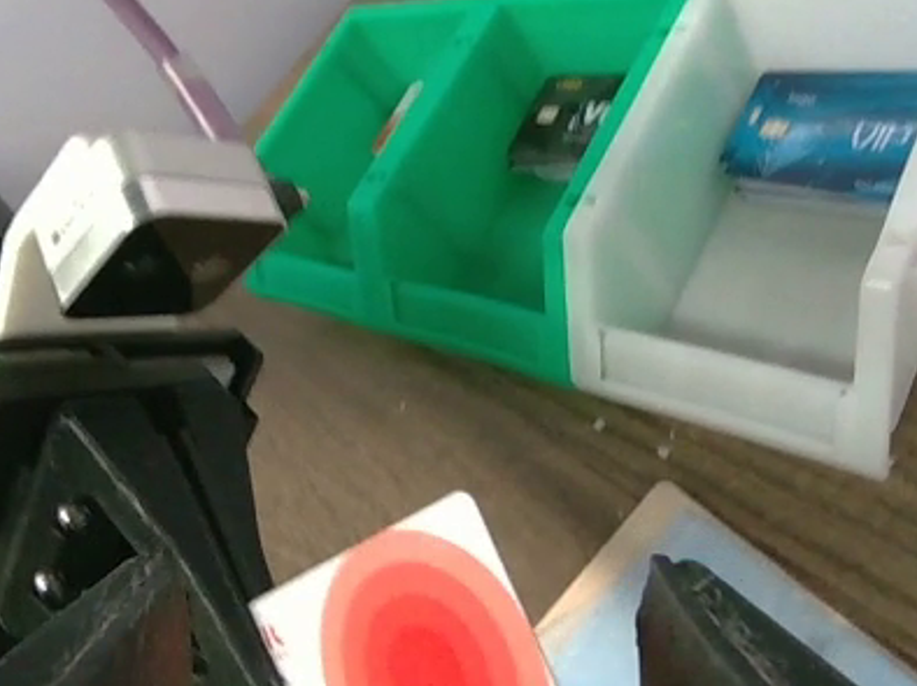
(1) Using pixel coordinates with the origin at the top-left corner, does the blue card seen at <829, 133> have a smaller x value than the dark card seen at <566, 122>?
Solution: No.
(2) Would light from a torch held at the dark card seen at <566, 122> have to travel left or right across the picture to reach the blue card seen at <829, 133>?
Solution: Right.
